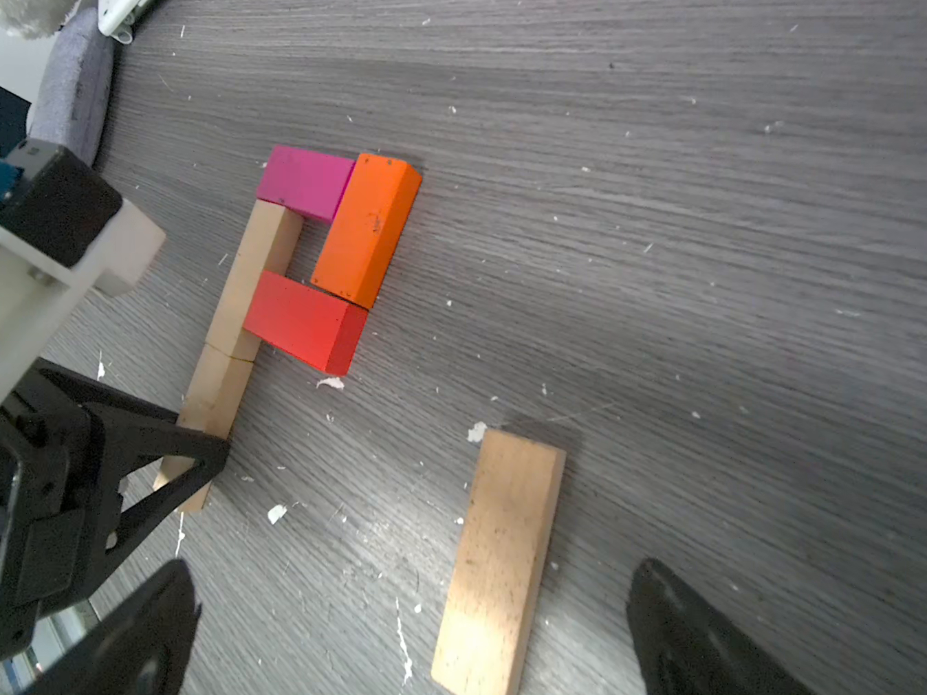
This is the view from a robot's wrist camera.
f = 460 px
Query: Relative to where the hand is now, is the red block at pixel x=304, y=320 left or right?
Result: The red block at pixel x=304, y=320? left.
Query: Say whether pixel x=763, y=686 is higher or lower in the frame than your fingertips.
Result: Pixel x=763, y=686 is lower in the frame.
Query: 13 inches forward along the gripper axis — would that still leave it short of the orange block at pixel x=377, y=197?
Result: Nope.
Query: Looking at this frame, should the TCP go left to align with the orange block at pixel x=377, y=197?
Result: Yep.
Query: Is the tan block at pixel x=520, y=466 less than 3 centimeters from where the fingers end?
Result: Nope.
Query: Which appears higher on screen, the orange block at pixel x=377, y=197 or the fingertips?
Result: The orange block at pixel x=377, y=197 is higher in the 2D image.
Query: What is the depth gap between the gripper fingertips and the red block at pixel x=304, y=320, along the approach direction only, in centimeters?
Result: 12.1 centimeters in the pointing direction.
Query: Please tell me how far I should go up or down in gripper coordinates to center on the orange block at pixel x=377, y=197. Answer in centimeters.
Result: It's 4.2 centimeters up.
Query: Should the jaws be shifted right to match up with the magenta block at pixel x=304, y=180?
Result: Nope.
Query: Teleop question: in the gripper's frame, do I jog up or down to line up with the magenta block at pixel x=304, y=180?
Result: Move up.
